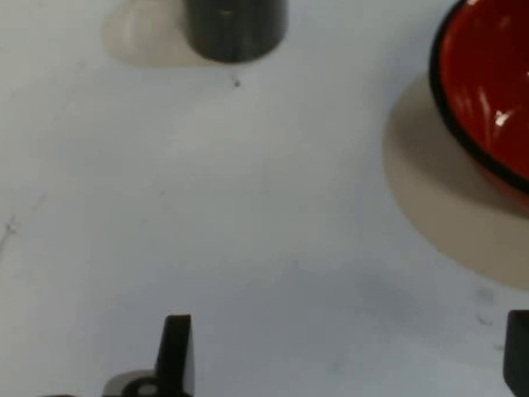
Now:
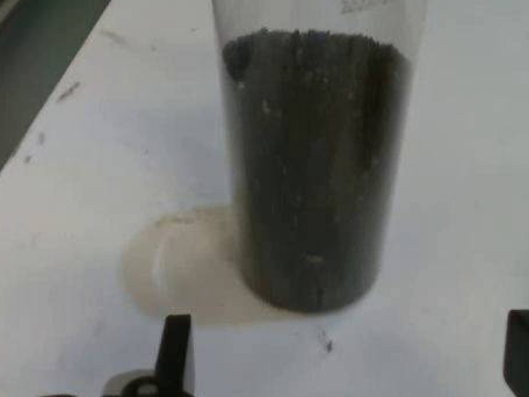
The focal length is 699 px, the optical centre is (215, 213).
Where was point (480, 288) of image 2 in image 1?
[351, 52]
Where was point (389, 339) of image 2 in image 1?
[279, 81]
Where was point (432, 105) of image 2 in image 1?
out of view
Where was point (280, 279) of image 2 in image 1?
[205, 32]
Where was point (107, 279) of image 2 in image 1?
[90, 35]
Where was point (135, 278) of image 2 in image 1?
[110, 35]
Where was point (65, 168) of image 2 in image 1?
out of view
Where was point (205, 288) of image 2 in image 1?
[159, 44]
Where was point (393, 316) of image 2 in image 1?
[286, 67]
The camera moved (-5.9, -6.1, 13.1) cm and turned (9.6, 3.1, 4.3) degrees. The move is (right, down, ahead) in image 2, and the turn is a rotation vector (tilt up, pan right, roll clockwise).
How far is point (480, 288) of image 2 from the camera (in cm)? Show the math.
Match in image 1: (351, 52)
Lens distortion: small
Without the rotation = (351, 52) rotated by (-9.6, -3.1, -4.3) degrees = (302, 165)
Shift in x = 302 − 480 = -178 px
Pixels from centre = 302 − 215 = 87 px
Depth = (focal length × move right − pixels from centre × move ahead) / shift = (699 × (-5.9) − 87 × 13.1) / (-178) = (-4124.1 − 1139.7) / (-178) = -5263.8 / (-178) = 29.6 cm
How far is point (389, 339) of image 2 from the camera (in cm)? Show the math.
Match in image 1: (279, 81)
Lens distortion: small
Without the rotation = (279, 81) rotated by (-9.6, -3.1, -4.3) degrees = (235, 197)
Shift in x = 235 − 389 = -154 px
Pixels from centre = 235 − 215 = 20 px
Depth = (focal length × move right − pixels from centre × move ahead) / shift = (699 × (-5.9) − 20 × 13.1) / (-154) = (-4124.1 − 262) / (-154) = -4386.1 / (-154) = 28.5 cm
